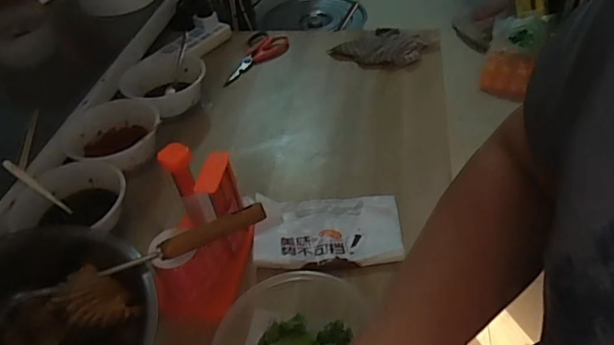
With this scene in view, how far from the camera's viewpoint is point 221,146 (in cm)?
90.4

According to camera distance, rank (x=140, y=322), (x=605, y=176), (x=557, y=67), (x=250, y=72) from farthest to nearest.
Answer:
(x=250, y=72)
(x=140, y=322)
(x=557, y=67)
(x=605, y=176)

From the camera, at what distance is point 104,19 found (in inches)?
53.24

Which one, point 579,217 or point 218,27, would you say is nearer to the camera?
point 579,217

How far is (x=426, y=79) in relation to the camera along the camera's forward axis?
100.8 centimetres

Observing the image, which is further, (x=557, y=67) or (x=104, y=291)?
(x=104, y=291)

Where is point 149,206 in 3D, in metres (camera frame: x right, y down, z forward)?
(-0.272, 0.059, 0.827)

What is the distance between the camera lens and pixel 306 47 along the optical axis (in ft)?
3.854

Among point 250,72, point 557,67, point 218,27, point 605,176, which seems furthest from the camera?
point 218,27

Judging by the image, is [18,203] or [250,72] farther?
[250,72]

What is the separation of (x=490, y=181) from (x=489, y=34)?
240.2 centimetres

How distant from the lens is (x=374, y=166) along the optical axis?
2.748 feet

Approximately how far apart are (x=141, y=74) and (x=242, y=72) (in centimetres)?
22.8

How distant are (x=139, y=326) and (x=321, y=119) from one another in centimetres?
53.1

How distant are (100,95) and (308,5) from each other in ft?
4.655

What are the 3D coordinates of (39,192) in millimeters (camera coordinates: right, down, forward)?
(-429, 32, 777)

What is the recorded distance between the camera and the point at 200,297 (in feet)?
2.161

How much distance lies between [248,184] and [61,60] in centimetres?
79.2

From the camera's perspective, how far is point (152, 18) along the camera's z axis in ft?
4.762

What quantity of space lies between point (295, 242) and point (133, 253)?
0.743ft

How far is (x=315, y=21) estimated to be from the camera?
214.1 centimetres

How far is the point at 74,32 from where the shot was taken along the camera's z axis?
1293mm

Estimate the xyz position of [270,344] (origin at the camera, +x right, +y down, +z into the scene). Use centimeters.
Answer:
(-4.1, 19.4, 53.1)
